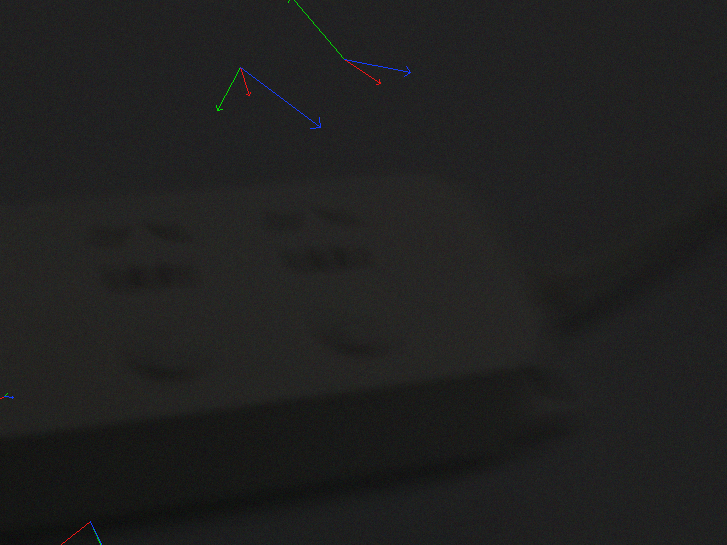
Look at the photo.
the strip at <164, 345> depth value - 22.6 cm.
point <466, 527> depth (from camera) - 25.0 cm.
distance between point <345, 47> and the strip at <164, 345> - 18.6 cm.
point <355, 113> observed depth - 35.6 cm.
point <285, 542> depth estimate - 23.8 cm.
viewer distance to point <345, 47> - 38.3 cm.
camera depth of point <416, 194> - 28.1 cm.
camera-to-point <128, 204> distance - 25.8 cm.
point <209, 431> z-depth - 22.3 cm.
